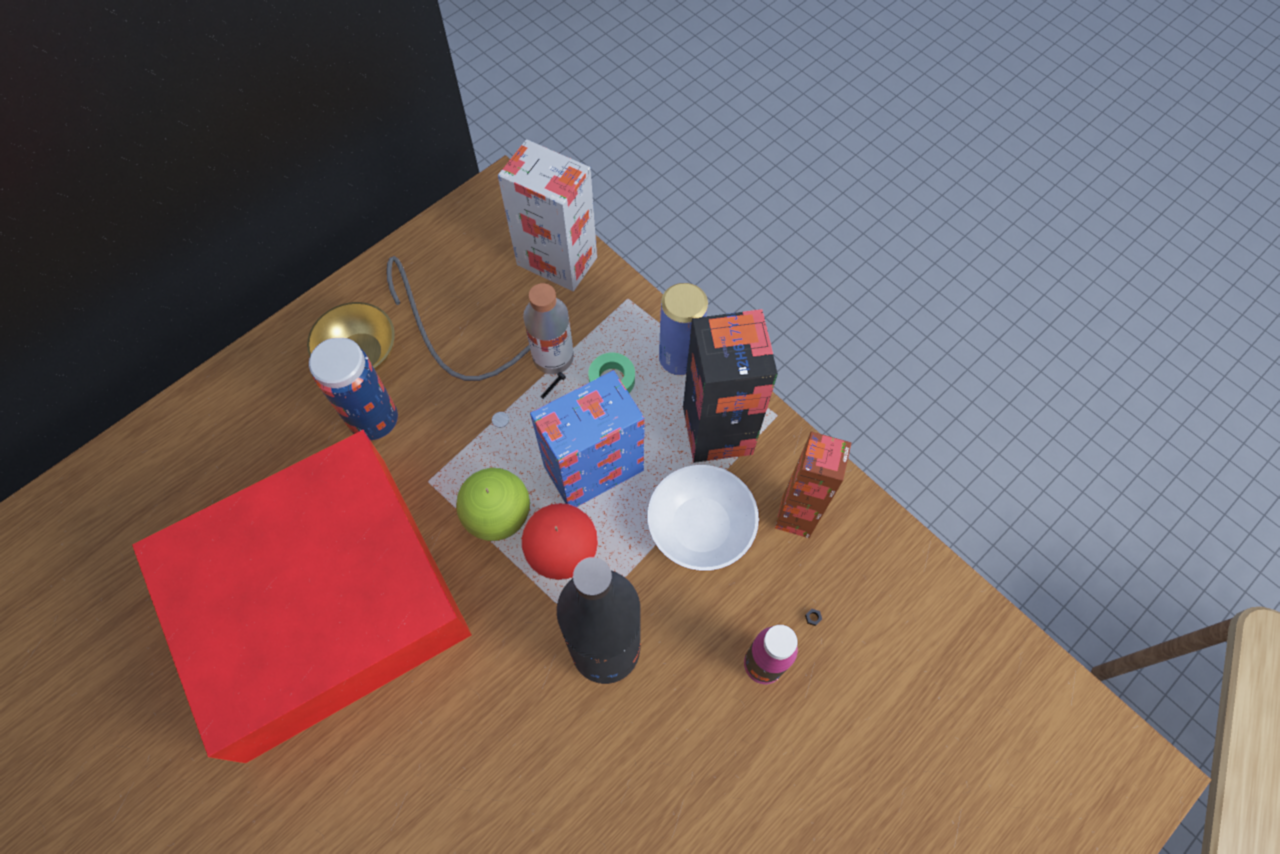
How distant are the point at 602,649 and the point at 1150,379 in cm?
165.3

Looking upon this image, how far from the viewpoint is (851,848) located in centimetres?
87.0

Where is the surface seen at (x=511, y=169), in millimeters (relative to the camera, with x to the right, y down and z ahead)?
(-149, -298, 1006)

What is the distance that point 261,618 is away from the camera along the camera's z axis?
876mm

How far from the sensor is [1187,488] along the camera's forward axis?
1.80 m

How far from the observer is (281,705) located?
0.84 metres

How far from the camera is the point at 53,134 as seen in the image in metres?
0.89

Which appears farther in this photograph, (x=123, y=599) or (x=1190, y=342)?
(x=1190, y=342)

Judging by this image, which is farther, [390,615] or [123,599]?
[123,599]

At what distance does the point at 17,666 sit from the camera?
0.94 m

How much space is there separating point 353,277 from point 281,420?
21.8 centimetres

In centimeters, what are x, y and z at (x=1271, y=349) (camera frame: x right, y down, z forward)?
(141.0, -17.3, 194.1)

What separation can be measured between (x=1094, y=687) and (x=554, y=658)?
1.912 ft

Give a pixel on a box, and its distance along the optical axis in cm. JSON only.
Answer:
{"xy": [590, 439], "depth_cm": 89.2}

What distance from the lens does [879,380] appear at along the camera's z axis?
190.7 centimetres

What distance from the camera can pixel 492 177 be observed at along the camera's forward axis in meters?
1.23

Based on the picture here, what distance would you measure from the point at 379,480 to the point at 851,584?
0.54 m

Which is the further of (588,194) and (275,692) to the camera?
(588,194)
